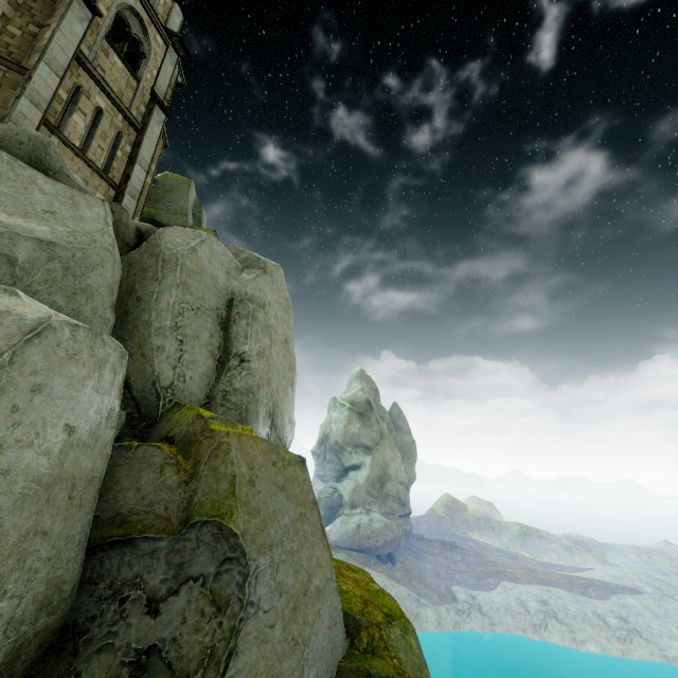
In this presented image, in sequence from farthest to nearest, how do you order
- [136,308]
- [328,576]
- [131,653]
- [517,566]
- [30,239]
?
[517,566]
[136,308]
[328,576]
[30,239]
[131,653]

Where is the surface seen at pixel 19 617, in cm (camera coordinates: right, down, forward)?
(-432, 377, 459)

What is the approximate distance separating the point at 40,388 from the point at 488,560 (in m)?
60.3

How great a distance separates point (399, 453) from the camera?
61188 millimetres

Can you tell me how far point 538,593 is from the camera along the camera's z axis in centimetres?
3969

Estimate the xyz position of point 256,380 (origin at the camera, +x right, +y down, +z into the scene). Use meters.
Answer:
(-3.03, 1.55, 12.52)

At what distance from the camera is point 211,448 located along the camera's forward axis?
7.73 metres

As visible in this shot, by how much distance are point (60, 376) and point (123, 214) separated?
8079 millimetres

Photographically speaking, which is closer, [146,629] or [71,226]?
[146,629]

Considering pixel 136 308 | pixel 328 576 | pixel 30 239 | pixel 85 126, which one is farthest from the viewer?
pixel 85 126

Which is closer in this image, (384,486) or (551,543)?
(384,486)

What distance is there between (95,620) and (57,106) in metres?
15.9

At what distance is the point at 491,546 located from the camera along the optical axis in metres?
61.0

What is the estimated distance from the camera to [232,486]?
7.25 m

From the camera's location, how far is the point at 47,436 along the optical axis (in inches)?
191

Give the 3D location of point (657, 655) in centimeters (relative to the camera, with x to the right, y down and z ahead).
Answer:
(3067, 3046, 3266)

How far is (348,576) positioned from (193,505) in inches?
264

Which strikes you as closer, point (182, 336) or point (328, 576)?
point (328, 576)

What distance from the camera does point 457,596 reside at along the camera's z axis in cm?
3953

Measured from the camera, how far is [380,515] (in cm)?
4706

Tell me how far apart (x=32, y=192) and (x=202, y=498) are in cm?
836

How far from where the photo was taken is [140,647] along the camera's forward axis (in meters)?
5.70

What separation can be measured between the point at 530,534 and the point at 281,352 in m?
71.8
